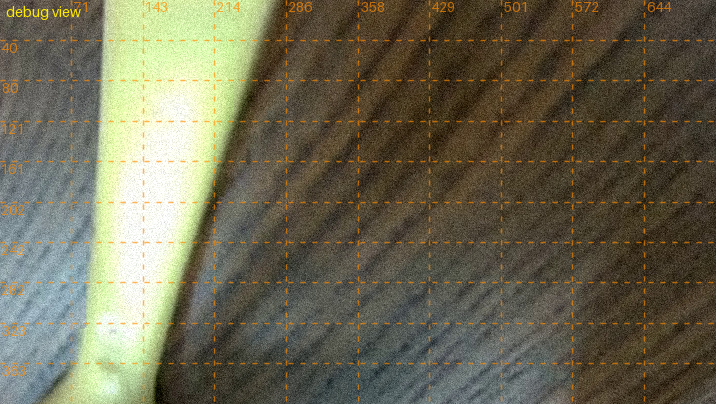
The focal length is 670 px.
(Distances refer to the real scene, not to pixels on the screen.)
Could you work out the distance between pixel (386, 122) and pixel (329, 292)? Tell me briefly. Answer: Around 1.0 in, point to point.
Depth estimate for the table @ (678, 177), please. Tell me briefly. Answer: Roughly 3.0 in.
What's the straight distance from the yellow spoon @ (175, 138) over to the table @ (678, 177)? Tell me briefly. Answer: Approximately 2.3 in.
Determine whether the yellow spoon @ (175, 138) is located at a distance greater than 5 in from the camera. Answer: nope
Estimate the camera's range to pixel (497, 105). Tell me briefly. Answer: 3.0 in or so.
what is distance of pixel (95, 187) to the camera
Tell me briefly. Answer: Close to 3.5 in.
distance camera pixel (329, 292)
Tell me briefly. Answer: Depth: 3.5 in.
